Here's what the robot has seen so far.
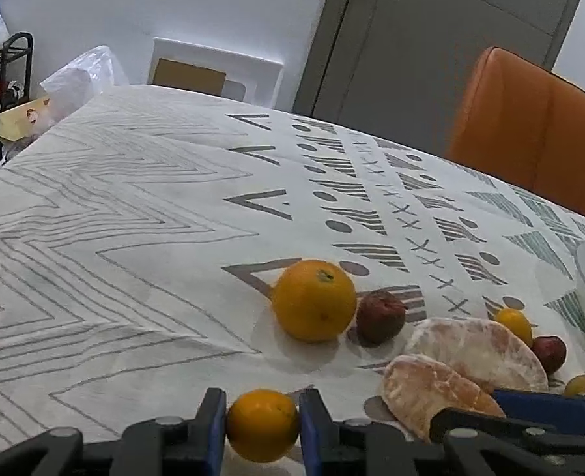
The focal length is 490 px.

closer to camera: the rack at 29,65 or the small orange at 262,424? The small orange
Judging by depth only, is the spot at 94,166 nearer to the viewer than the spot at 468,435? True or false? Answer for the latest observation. False
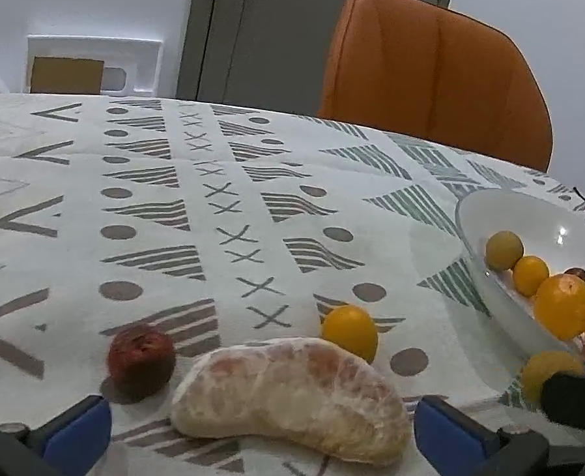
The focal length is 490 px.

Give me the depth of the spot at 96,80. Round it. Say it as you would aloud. One hundred forty-five centimetres
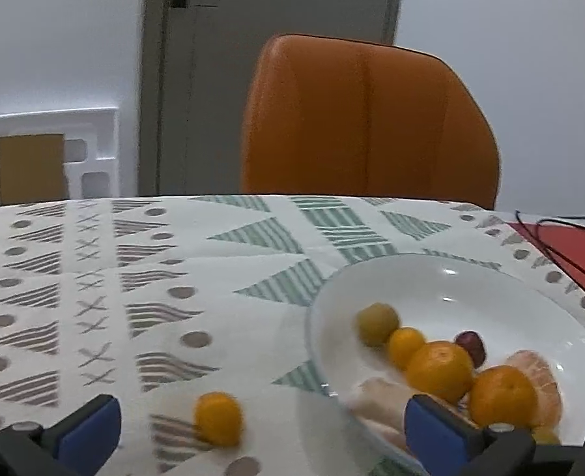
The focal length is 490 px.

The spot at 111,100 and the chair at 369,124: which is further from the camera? The spot at 111,100
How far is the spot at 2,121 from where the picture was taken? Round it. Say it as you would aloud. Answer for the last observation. One hundred thirty-eight centimetres
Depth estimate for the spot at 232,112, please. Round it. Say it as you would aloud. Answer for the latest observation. One hundred sixty-five centimetres
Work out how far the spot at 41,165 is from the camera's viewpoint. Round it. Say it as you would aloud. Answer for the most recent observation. One hundred forty-seven centimetres
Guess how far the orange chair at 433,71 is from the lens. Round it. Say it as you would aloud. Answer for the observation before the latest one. Seventy-five centimetres
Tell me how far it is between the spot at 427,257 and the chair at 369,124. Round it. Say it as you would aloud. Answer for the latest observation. Forty-eight centimetres
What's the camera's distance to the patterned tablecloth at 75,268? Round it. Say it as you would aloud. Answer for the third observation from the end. Twenty-one centimetres
